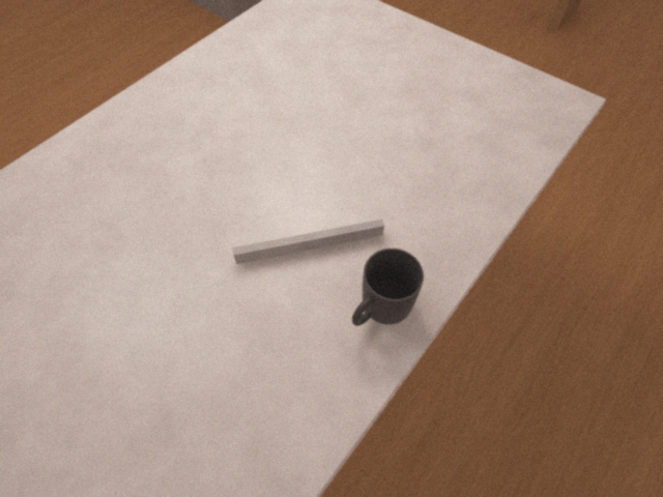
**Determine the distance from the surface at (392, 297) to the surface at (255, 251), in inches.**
7.5

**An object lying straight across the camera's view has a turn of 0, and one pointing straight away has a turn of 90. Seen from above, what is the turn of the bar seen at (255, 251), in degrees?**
13

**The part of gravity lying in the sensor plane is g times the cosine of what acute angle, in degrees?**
58

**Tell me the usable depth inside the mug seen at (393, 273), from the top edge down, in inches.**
2.9

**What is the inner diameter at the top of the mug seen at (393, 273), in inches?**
2.6

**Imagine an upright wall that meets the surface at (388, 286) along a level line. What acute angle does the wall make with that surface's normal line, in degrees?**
1

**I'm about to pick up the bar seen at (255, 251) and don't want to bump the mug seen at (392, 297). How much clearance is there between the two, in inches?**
2.6

